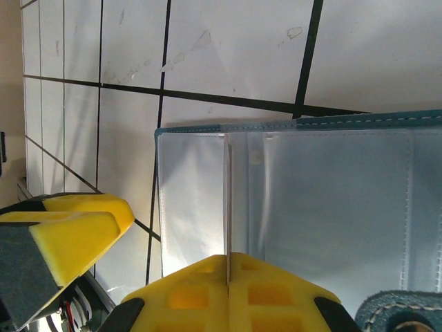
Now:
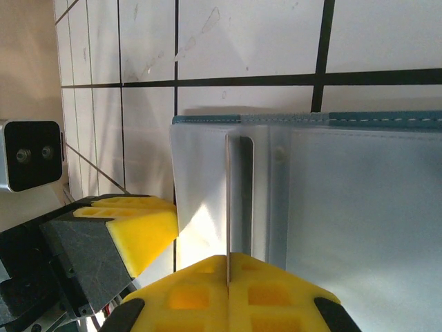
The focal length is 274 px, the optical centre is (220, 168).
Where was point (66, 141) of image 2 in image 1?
[26, 133]
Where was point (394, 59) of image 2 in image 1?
[358, 102]
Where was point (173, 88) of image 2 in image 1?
[158, 96]
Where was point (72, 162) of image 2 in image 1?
[32, 156]
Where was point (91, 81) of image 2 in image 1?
[63, 76]
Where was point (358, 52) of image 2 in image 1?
[331, 92]
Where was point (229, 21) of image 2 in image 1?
[220, 45]
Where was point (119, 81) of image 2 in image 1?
[98, 81]
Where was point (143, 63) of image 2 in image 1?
[127, 67]
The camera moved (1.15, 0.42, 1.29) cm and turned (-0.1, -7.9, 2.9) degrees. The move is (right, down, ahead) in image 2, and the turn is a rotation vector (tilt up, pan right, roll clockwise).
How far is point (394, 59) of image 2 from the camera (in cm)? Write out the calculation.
Match in image 1: (358, 102)
Lens distortion: small
With the camera's turn undone = (358, 102) rotated by (0.1, 7.9, -2.9) degrees = (405, 87)
Parallax in y = 87 − 59 = 28 px
Pixels from centre = 87 − 168 = -81 px
Depth = (focal length × move down − pixels from centre × move ahead) ÷ parallax = (274 × 0.42 − (-81) × 1.29) ÷ 28 = (115.08 − (-104.49)) ÷ 28 = 219.57 ÷ 28 = 7.8 cm
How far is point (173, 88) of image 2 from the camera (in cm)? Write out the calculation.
Match in image 1: (158, 96)
Lens distortion: small
With the camera's turn undone = (158, 96) rotated by (0.1, 7.9, -2.9) degrees = (193, 99)
Parallax in x = 193 − 173 = 20 px
Pixels from centre = 193 − 220 = -27 px
Depth = (focal length × move right − pixels from centre × move ahead) ÷ parallax = (274 × 1.15 − (-27) × 1.29) ÷ 20 = (315.1 − (-34.83)) ÷ 20 = 349.93 ÷ 20 = 17.5 cm
